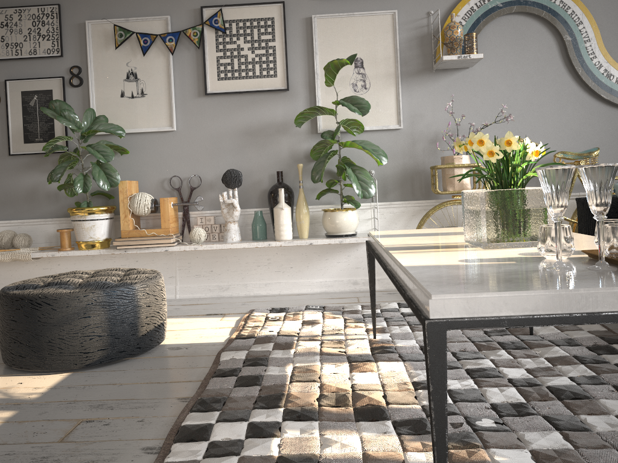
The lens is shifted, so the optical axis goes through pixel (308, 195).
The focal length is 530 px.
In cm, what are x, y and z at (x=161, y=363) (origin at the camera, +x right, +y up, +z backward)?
(-63, -72, -227)

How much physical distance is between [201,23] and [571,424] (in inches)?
125

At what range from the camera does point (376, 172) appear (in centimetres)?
366

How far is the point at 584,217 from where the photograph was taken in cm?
306

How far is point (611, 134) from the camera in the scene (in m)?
3.61

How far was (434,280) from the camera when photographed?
1.11 meters

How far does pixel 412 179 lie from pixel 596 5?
1.70 m

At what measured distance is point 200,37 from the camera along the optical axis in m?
3.64

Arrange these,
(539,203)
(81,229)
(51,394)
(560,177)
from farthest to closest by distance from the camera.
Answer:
(81,229), (51,394), (539,203), (560,177)

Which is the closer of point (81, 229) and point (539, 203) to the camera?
point (539, 203)

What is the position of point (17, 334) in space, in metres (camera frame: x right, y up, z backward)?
(-1.20, -0.58, -2.20)

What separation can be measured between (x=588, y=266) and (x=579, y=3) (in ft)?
9.97

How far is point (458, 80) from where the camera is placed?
11.9ft

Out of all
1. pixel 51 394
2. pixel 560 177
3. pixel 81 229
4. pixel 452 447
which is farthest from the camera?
pixel 81 229

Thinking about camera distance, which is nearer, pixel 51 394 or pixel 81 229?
pixel 51 394

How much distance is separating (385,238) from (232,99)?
2.02m

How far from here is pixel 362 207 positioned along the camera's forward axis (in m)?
3.65

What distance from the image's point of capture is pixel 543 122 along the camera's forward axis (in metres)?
3.62

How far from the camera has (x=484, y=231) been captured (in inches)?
60.9

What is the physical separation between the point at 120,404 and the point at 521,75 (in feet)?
10.3

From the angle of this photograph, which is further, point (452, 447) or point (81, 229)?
point (81, 229)

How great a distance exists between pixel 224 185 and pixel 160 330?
140 centimetres

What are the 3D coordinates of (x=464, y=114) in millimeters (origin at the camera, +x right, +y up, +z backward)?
(1059, 551, -3637)
